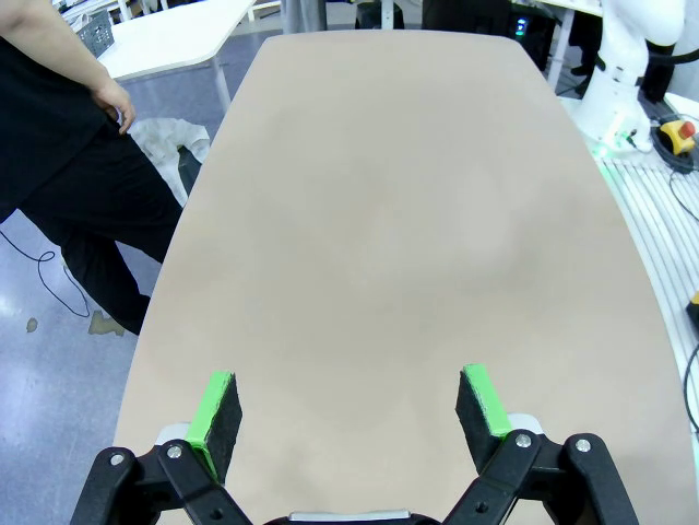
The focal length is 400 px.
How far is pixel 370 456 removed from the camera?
312 millimetres

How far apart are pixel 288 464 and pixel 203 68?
10.062 ft

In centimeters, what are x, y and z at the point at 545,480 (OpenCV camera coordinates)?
(5.2, 5.6, 8.6)

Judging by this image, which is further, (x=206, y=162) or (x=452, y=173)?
(x=206, y=162)

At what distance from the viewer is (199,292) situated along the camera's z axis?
41.6 cm

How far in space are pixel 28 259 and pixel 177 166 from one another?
1.221 meters

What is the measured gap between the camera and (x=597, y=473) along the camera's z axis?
2.87 inches

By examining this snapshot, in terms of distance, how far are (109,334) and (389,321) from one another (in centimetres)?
142.1

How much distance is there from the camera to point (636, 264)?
1.335 feet

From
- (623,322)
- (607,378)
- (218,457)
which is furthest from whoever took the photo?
(623,322)

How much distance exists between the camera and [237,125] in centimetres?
59.8

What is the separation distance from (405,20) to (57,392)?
3005 millimetres

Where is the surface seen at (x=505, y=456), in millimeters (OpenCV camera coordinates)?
(38, 46, 84)

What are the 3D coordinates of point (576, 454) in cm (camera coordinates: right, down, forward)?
(5.7, 4.7, 8.1)

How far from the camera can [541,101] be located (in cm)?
61.3

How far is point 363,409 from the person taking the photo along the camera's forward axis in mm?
336

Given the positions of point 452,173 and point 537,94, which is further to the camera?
point 537,94

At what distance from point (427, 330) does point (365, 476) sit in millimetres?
150

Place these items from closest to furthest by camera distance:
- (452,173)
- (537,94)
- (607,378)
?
(607,378) → (452,173) → (537,94)

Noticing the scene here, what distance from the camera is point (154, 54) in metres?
0.868

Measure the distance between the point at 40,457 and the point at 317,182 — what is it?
154.2 centimetres

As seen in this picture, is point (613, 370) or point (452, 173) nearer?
point (613, 370)

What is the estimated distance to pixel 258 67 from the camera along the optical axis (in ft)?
2.365
